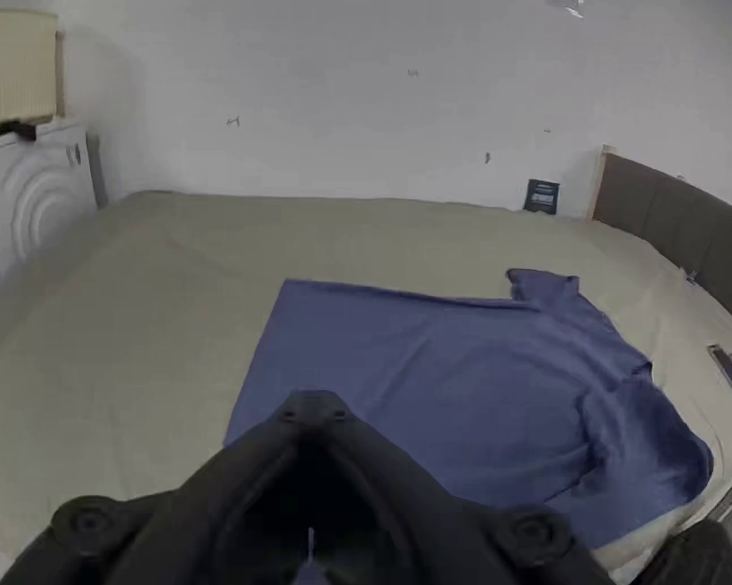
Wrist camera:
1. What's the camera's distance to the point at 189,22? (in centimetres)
73.7 cm, roughly.
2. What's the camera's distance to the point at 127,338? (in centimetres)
38.4 cm, roughly.
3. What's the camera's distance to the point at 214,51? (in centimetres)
82.0 cm, roughly.
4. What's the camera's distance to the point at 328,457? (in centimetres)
8.6 cm, roughly.
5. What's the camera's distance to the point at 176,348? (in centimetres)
38.9 cm, roughly.
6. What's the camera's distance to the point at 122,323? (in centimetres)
40.7 cm, roughly.
